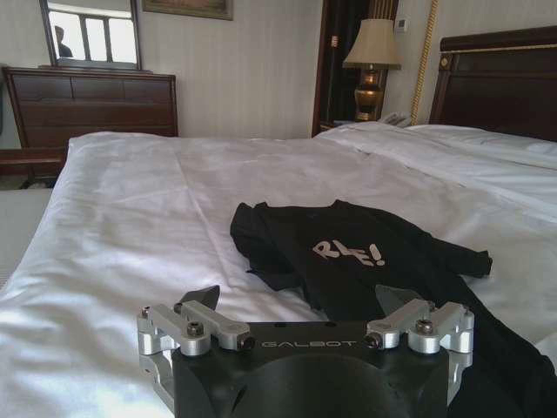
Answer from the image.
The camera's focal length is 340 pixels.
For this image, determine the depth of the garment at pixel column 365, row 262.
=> about 57.9 cm
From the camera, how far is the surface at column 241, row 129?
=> about 367.9 cm
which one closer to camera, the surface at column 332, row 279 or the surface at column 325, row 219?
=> the surface at column 332, row 279
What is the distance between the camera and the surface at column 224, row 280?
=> about 48.8 cm
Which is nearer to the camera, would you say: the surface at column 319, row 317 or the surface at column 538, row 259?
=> the surface at column 319, row 317
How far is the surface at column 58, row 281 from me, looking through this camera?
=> about 47.0 cm
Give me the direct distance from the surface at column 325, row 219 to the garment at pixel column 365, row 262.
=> about 16.2 cm
